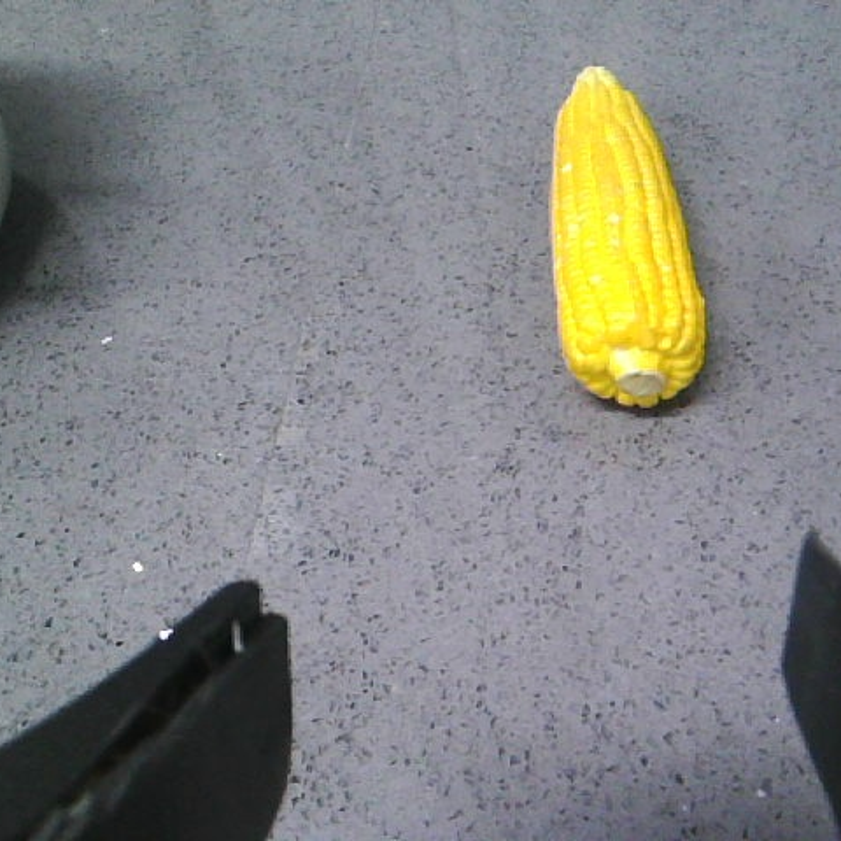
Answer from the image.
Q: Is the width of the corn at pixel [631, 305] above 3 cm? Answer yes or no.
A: Yes
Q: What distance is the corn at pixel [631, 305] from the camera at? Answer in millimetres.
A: 283 mm
